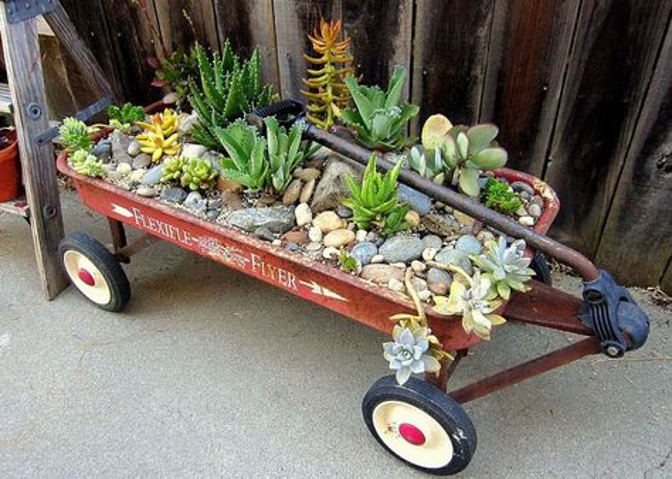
Estimate the depth separation of the spot at pixel (23, 294) relative to the wagon handle seen at (434, 190). I need it in m.
0.58
Distance of the succulent plant seen at (328, 74) from camera < 1 meter? Reply YES or NO.
NO
How far off is the echeveria rosette seen at (471, 305) from the wagon handle seen at (434, 190) in m?
0.23
